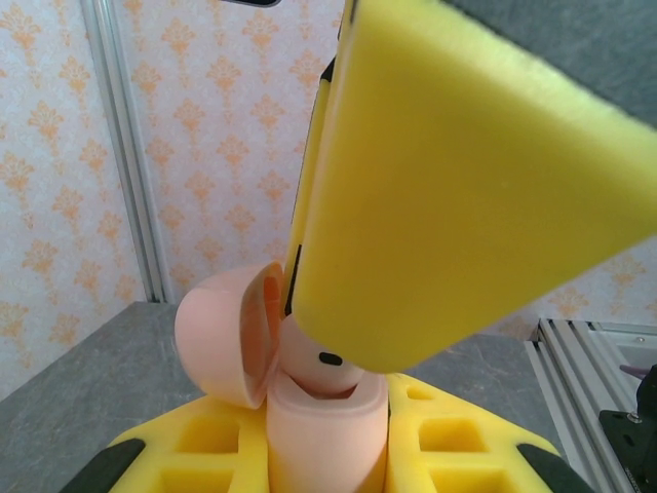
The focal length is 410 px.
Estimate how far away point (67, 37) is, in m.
0.609
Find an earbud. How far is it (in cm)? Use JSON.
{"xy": [318, 370], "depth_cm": 6.0}
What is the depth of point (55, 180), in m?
0.606
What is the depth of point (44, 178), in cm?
58.6
